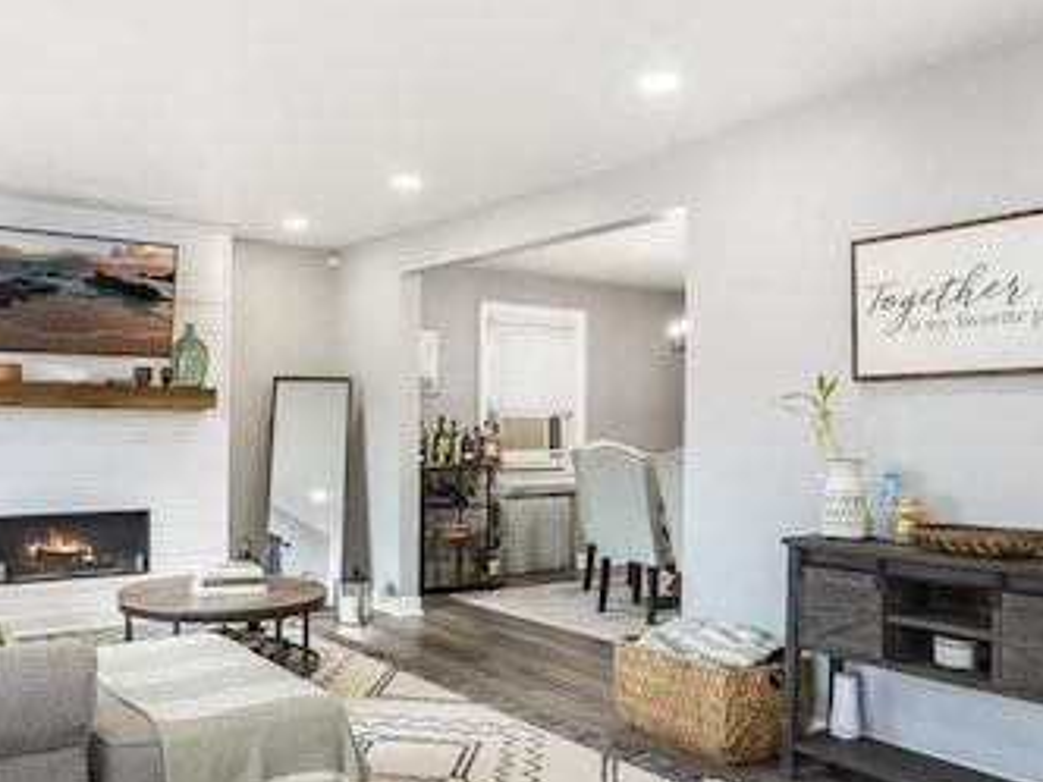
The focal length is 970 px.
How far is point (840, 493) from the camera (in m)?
3.461
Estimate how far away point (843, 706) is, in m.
3.639
